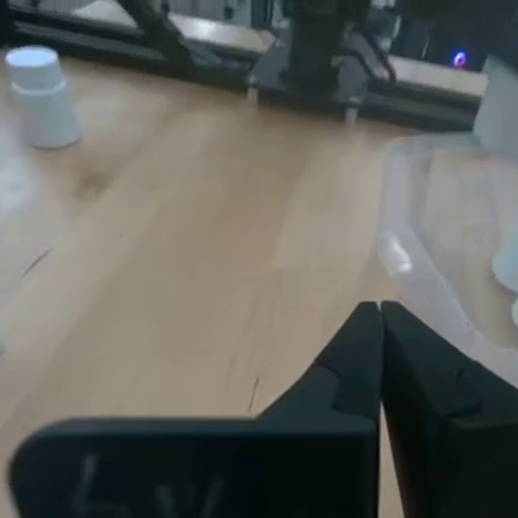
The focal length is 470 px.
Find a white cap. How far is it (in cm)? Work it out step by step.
Pixel: (32, 62)
Edge pixels: (11, 75), (58, 61)
Span in pixels = √((58 - 11)² + (75 - 61)²) = 49 px
True span ≈ 3.5 cm
Distance = focal length × true span / span in pixels = 470 × 3.5 / 49 = 33.6 cm
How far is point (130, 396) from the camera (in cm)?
24.4
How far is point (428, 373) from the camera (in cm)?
7.2
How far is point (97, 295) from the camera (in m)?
0.288
